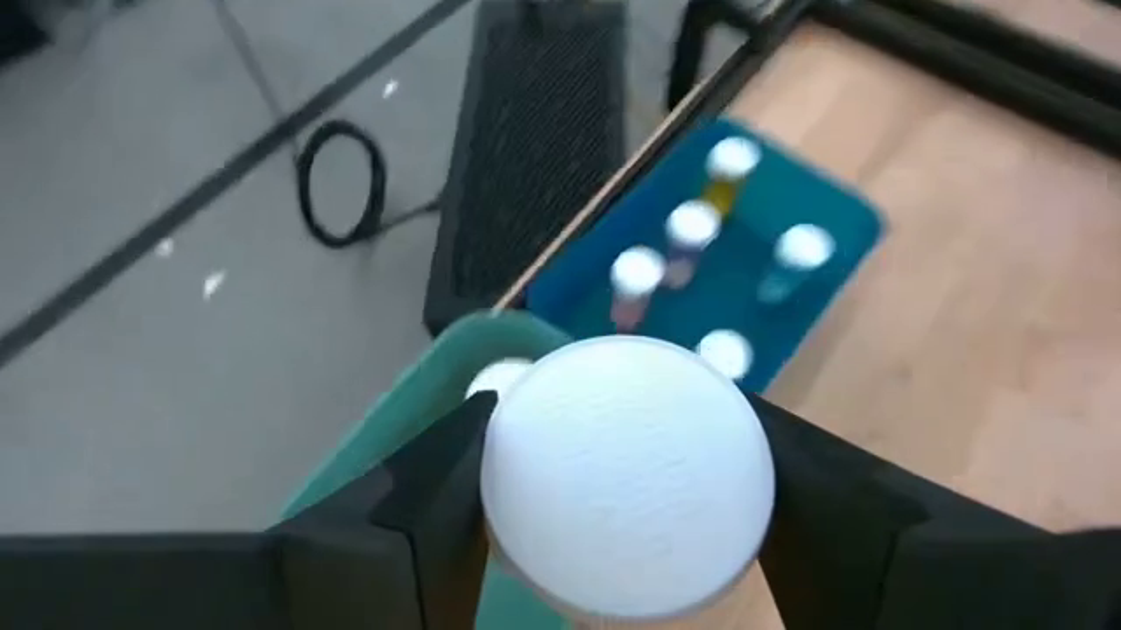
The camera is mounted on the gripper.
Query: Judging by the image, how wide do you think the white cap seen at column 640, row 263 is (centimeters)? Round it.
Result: I'd put it at 3 centimeters.
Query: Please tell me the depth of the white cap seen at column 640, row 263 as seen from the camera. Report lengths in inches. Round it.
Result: Somewhere near 12 inches.
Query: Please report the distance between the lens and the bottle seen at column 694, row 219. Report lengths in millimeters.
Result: About 321 millimeters from the camera.
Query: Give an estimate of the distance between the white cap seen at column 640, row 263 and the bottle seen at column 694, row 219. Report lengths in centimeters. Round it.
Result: ~4 centimeters
